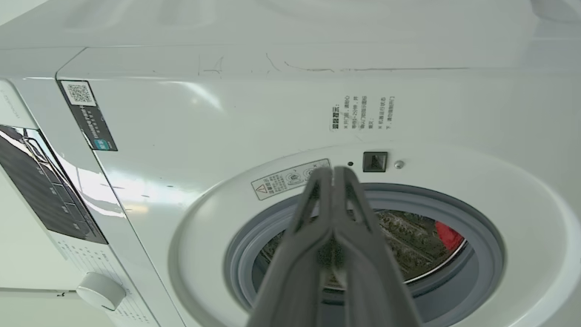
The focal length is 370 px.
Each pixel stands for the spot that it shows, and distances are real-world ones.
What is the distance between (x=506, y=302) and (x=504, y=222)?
174 mm

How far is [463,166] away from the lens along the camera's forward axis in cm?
32.8

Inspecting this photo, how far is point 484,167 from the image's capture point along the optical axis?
12.76 inches

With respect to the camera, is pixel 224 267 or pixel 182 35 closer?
pixel 182 35

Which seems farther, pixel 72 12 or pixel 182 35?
pixel 72 12

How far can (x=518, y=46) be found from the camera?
0.894 ft

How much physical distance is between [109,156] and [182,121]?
0.276 feet

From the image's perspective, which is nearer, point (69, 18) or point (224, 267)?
point (69, 18)

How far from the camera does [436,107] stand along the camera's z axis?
26.9 centimetres

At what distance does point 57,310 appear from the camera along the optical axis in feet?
4.707

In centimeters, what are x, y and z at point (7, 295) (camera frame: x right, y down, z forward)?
(-109.4, 51.2, 150.7)

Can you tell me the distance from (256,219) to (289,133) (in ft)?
0.444

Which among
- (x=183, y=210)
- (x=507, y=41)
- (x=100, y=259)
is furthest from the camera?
(x=100, y=259)

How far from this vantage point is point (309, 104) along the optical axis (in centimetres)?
27.9

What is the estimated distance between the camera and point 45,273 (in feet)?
4.692

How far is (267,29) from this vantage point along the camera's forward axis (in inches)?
12.97

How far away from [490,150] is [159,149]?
27.8cm

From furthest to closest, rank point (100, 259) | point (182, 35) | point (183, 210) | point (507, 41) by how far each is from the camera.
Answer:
point (100, 259) > point (183, 210) > point (182, 35) > point (507, 41)

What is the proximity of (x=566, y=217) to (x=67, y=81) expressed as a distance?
0.467 meters

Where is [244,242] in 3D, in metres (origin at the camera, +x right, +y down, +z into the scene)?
(-0.051, 0.089, 0.421)

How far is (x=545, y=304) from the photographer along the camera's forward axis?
45.5 cm

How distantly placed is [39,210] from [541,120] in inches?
19.37

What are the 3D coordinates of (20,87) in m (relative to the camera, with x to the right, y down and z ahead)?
(-0.208, -0.059, 0.300)
